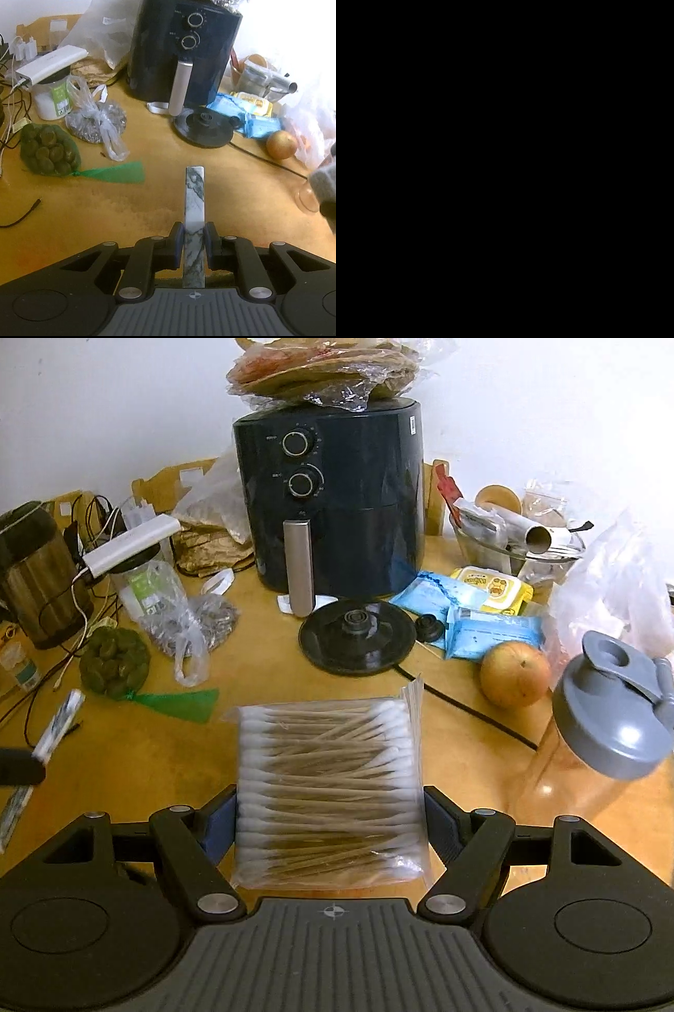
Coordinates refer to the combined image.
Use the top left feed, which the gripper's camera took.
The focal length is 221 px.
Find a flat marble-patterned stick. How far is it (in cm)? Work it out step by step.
Location: (195, 204)
Edge pixels: (184, 226), (204, 227)
Span in the image = √((204 - 184)² + (227 - 226)²) = 20 px
Actual span ≈ 1.1 cm
Distance from the camera = focal length · actual span / span in the image = 221 · 1.1 / 20 = 12.2 cm
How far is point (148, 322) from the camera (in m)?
0.049
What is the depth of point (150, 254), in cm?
8.3
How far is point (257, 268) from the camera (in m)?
0.072
